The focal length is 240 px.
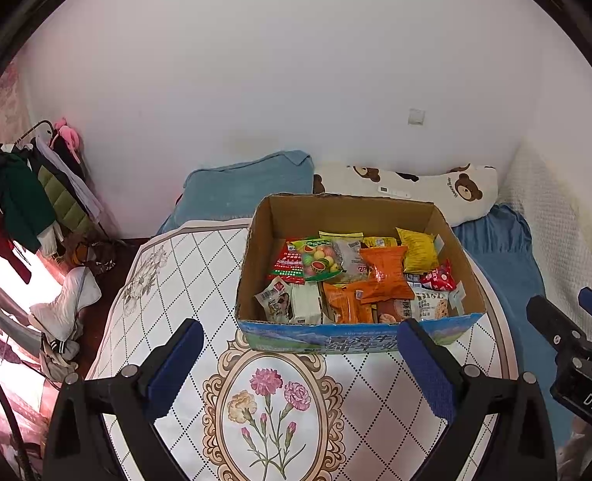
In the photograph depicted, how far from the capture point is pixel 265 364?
326 mm

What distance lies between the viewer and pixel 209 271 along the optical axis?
44.4 cm

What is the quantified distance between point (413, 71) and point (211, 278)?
1.148 m

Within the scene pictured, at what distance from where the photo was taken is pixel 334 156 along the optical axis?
3.831 feet

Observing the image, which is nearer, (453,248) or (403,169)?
(453,248)

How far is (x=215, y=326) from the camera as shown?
1.202 feet

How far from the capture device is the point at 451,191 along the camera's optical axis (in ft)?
3.179

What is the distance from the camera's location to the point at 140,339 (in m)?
0.351

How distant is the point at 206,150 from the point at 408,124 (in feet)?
3.516

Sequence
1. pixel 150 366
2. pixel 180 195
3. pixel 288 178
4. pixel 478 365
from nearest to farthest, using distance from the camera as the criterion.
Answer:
pixel 150 366, pixel 478 365, pixel 288 178, pixel 180 195

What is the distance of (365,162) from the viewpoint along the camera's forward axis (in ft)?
3.822

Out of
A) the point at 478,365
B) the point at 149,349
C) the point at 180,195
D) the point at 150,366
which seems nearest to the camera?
the point at 150,366

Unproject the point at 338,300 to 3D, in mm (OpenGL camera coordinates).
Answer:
(64, -89, -345)

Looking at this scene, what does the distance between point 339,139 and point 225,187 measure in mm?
629

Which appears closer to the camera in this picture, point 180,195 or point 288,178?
point 288,178

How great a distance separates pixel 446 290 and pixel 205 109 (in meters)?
1.246

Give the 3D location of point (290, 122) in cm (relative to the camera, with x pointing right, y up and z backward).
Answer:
(-2.9, 57.6, -106.4)

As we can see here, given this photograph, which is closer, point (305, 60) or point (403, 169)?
point (305, 60)

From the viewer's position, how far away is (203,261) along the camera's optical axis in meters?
0.461

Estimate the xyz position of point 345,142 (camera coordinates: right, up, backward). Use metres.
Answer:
(0.246, 0.492, -1.108)

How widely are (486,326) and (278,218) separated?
1.483 feet

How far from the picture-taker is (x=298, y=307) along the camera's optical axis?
1.135ft

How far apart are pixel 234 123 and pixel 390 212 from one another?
38.61 inches
